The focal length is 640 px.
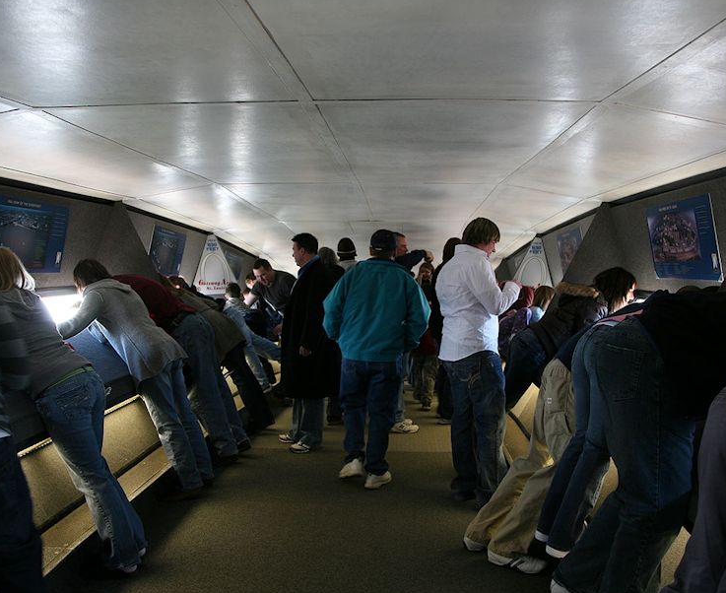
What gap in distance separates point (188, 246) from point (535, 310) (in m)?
5.36

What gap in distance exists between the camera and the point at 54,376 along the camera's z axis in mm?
3295

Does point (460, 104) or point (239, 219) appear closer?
point (460, 104)

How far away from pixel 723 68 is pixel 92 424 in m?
3.66

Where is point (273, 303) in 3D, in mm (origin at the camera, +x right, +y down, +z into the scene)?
(-1136, 94, 8080)

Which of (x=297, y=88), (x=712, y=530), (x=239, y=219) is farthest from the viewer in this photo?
(x=239, y=219)

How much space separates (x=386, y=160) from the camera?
5.72m

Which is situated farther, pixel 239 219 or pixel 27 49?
pixel 239 219

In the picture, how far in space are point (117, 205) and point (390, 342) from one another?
4024 mm

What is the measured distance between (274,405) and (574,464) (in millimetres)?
5777

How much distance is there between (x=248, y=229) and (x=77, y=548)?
7439 millimetres

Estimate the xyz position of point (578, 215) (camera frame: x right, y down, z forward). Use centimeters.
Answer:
(279, -105, 828)

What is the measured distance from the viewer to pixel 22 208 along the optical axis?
577cm

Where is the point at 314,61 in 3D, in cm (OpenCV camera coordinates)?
(-24, -118, 322)

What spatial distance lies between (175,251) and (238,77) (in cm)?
619

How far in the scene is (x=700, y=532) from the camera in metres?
1.79

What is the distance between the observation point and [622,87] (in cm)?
343

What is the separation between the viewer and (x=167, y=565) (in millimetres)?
3816

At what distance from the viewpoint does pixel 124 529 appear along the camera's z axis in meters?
3.58

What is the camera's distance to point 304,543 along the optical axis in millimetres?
4142

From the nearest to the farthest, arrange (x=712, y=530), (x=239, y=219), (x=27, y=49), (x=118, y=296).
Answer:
(x=712, y=530) → (x=27, y=49) → (x=118, y=296) → (x=239, y=219)

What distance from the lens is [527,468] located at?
12.7ft

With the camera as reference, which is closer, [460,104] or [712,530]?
[712,530]
